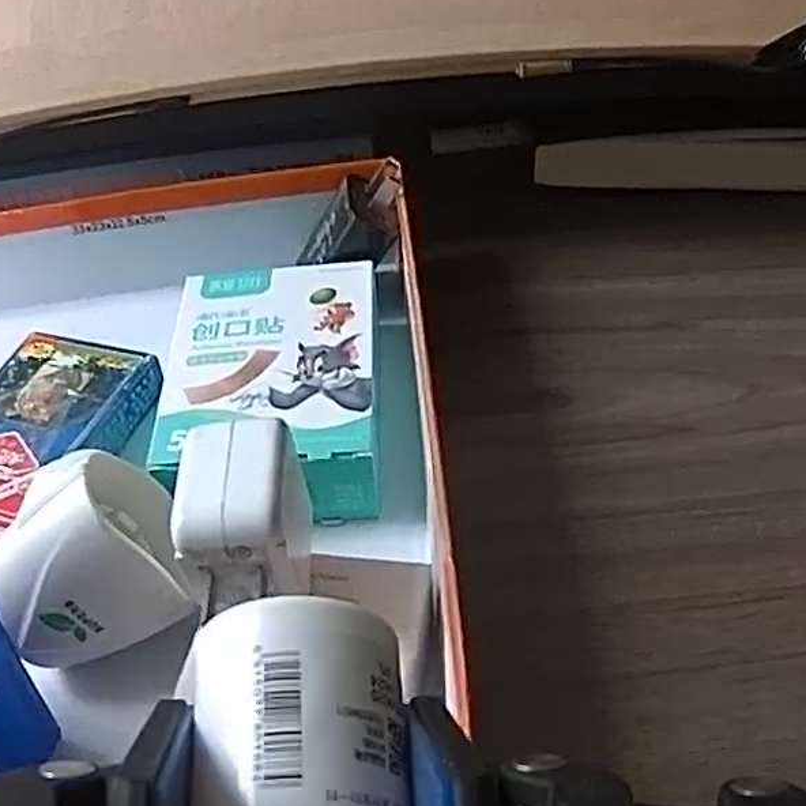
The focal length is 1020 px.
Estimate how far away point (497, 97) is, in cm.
36.1
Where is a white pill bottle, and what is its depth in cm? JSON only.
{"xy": [301, 739], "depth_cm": 12.5}
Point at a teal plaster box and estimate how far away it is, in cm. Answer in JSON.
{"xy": [287, 372], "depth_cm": 31.9}
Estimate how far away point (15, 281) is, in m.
0.41
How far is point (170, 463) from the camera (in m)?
0.30
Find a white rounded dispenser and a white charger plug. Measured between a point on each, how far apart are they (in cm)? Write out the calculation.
White rounded dispenser: at (90, 576), depth ≈ 26.3 cm
White charger plug: at (240, 501), depth ≈ 23.6 cm
Difference in the image plane ≈ 4.6 cm
Depth difference = 26.3 - 23.6 = 2.7 cm
Distance = √(difference in the image plane² + depth difference²) = √(4.6² + 2.7²) = 5.3 cm
